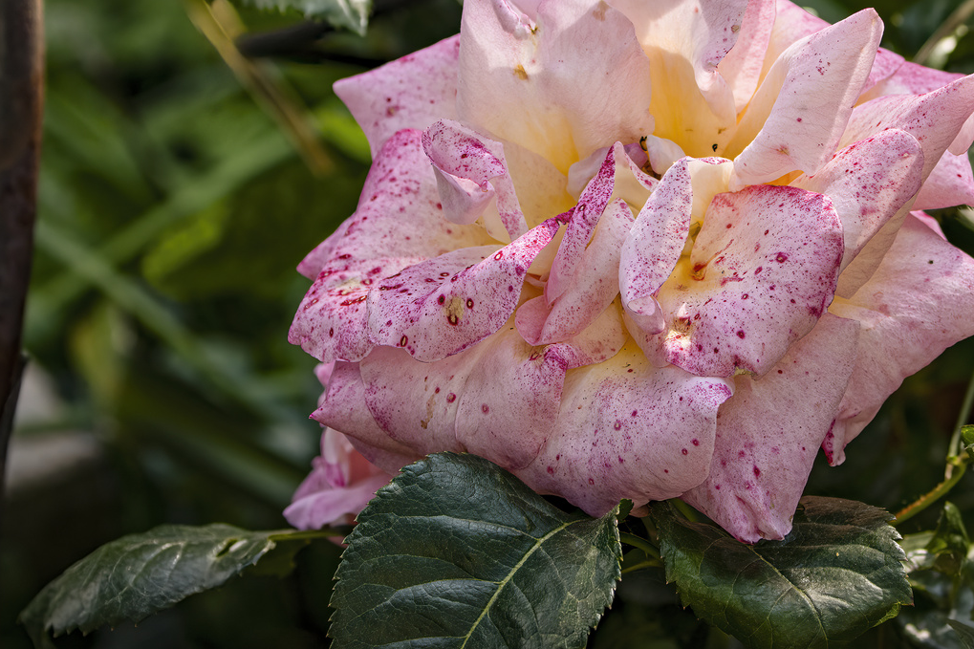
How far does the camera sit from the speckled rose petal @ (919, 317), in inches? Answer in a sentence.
From the viewpoint of this photo, the speckled rose petal @ (919, 317) is 6.7 inches away.
